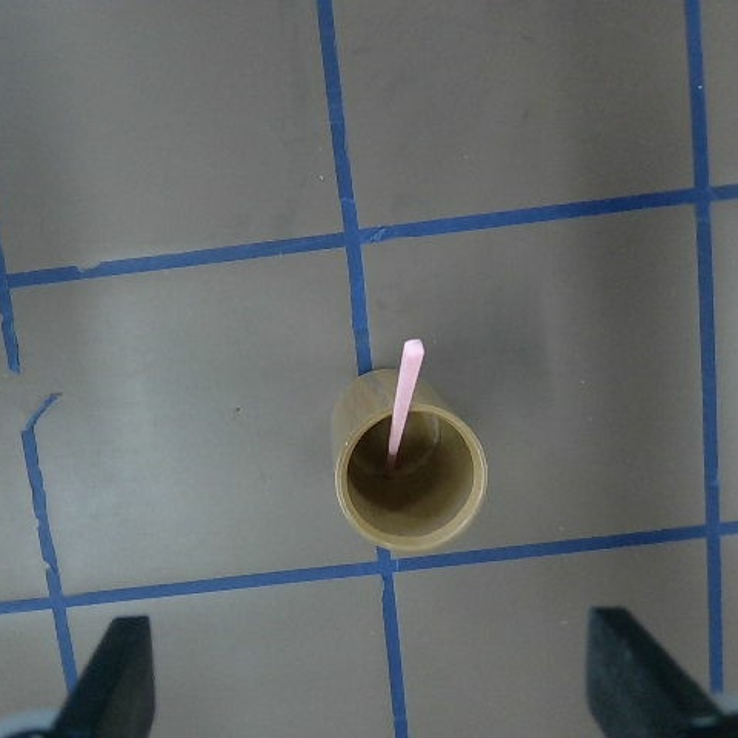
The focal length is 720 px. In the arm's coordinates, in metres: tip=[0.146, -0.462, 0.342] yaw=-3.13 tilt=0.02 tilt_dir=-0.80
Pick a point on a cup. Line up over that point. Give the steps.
Cup: at (412, 508)
Going straight down, the gripper lands at: (342, 432)
Offset right in the image ~ 0.042 m
Offset up in the image ~ -0.053 m
Image right, in the arm's axes = (cos(yaw), sin(yaw)) = (cos(-3.13), sin(-3.13)) = (-1.000, -0.012)
Image up, in the arm's axes = (-sin(yaw), cos(yaw)) = (0.012, -1.000)
Move = offset right * image right + offset up * image up = 0.042 * (-1.000, -0.012) + (-0.053) * (0.012, -1.000) = (-0.043, 0.052) m
Target = tip + move = (0.146, -0.462) + (-0.043, 0.052) = (0.103, -0.410) m
Distance to move = sqrt((-0.043)**2 + 0.052**2) = 0.067 m
Lined up already (within 0.02 m)? 0.067 >= 0.02, so no
